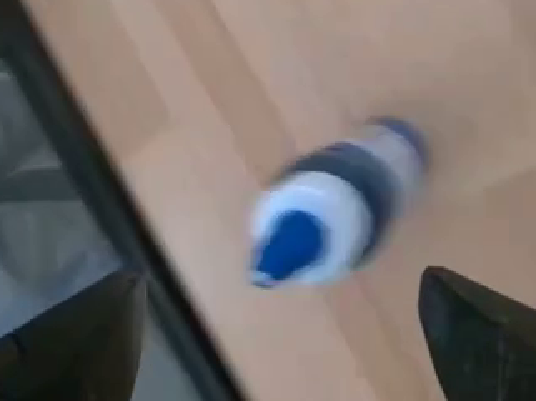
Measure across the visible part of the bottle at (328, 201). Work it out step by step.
Real span ≈ 3.0 cm
Edges: (292, 167), (377, 246)
Span in pixels = √((377 - 292)² + (246 - 167)²) = 116 px
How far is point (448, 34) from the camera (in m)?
0.191
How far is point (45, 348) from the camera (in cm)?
6.8
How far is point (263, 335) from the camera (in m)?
0.266
